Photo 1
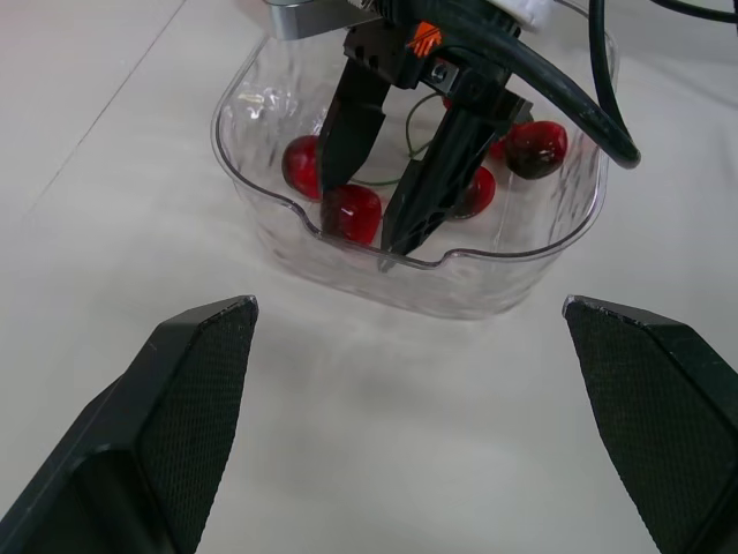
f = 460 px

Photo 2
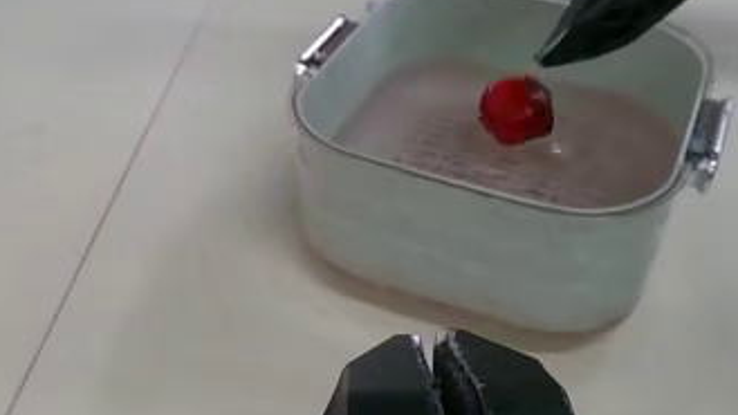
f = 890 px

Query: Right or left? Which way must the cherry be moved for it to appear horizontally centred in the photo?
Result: Left
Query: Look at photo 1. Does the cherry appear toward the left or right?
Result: Right
